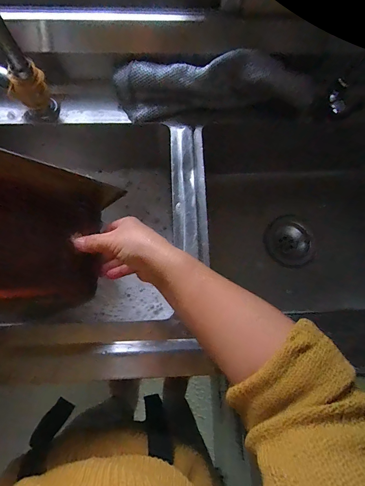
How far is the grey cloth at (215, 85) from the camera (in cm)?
45.7
